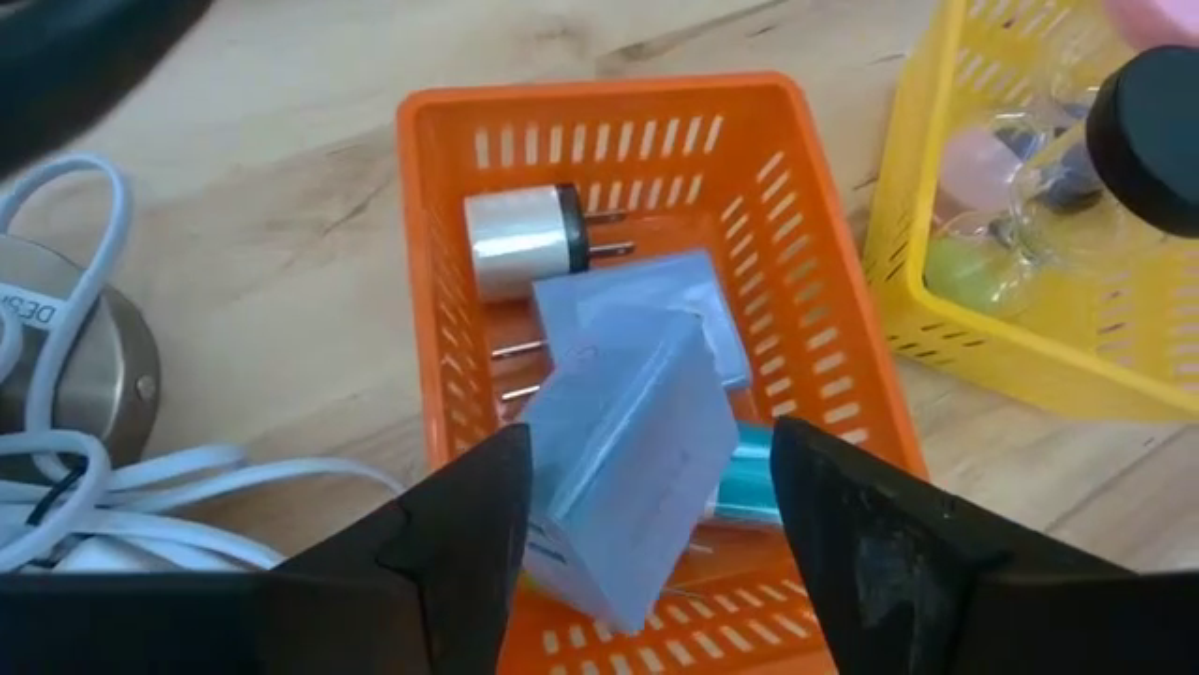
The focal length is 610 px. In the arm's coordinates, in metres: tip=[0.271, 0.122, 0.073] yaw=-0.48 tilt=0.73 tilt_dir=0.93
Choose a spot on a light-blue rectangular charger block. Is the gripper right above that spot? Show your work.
Light-blue rectangular charger block: at (671, 282)
Spot straight below the gripper: (598, 504)
Error right in the picture ≈ 0.017 m
Error up in the picture ≈ 0.060 m
Picture right, in the arm's axes = (cos(yaw), sin(yaw)) = (cos(-0.48), sin(-0.48)) = (0.887, -0.462)
Picture up, in the arm's axes = (-sin(yaw), cos(yaw)) = (0.462, 0.887)
Move = error right × picture right + error up × picture up = 0.017 × (0.887, -0.462) + 0.060 × (0.462, 0.887) = (0.043, 0.045) m
New position = tip + move = (0.271, 0.122) + (0.043, 0.045) = (0.314, 0.167) m
Length of the move = √(0.043² + 0.045²) = 0.062 m
Lined up (within 0.02 m)? 0.062 ≥ 0.02, so no
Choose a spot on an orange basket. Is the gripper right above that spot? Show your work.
Orange basket: at (688, 150)
Spot straight below the gripper: (598, 504)
Error right in the picture ≈ 0.024 m
Error up in the picture ≈ 0.104 m
Picture right, in the arm's axes = (cos(yaw), sin(yaw)) = (cos(-0.48), sin(-0.48)) = (0.887, -0.462)
Picture up, in the arm's axes = (-sin(yaw), cos(yaw)) = (0.462, 0.887)
Move = error right × picture right + error up × picture up = 0.024 × (0.887, -0.462) + 0.104 × (0.462, 0.887) = (0.069, 0.081) m
New position = tip + move = (0.271, 0.122) + (0.069, 0.081) = (0.340, 0.203) m
Length of the move = √(0.069² + 0.081²) = 0.106 m
Lined up (within 0.02 m)? 0.106 ≥ 0.02, so no
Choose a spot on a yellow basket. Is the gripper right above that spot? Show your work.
Yellow basket: at (1106, 366)
Spot straight below the gripper: (598, 504)
Error right in the picture ≈ 0.127 m
Error up in the picture ≈ 0.029 m
Picture right, in the arm's axes = (cos(yaw), sin(yaw)) = (cos(-0.48), sin(-0.48)) = (0.887, -0.462)
Picture up, in the arm's axes = (-sin(yaw), cos(yaw)) = (0.462, 0.887)
Move = error right × picture right + error up × picture up = 0.127 × (0.887, -0.462) + 0.029 × (0.462, 0.887) = (0.126, -0.033) m
New position = tip + move = (0.271, 0.122) + (0.126, -0.033) = (0.397, 0.089) m
Length of the move = √(0.126² + (-0.033)²) = 0.130 m
Lined up (within 0.02 m)? 0.130 ≥ 0.02, so no
